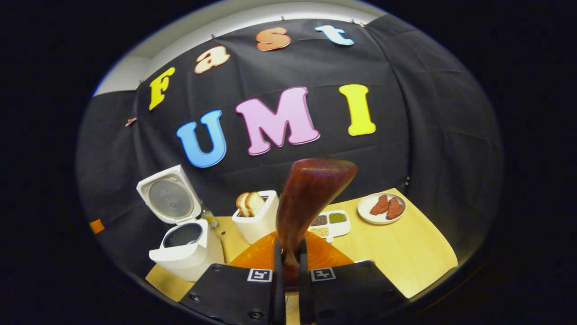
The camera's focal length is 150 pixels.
<question>Is the white holder seen at 259,216 or is the spoon seen at 306,203 the farther one from the camera?</question>
<answer>The white holder is the more distant one.</answer>
<question>Estimate depth: the surface at 366,204. Answer in mm. Roughly is fine.</question>
<answer>Estimated at 536 mm.</answer>
<question>Please compute the straight-line distance between the cooker seen at 185,246 and the white holder seen at 259,216. Answer in mm. Roughly is fine.</question>
<answer>Roughly 269 mm in a straight line.</answer>
<question>Find the depth of the cooker seen at 185,246. Answer in mm. Roughly is fine.</question>
<answer>257 mm.</answer>
<question>Camera-to-surface at 230,76 range? Answer in mm. Roughly is fine.</question>
<answer>614 mm or so.</answer>
<question>Pick the farther one: the surface at 397,136 or the surface at 296,211.</question>
<answer>It's the surface at 397,136.</answer>
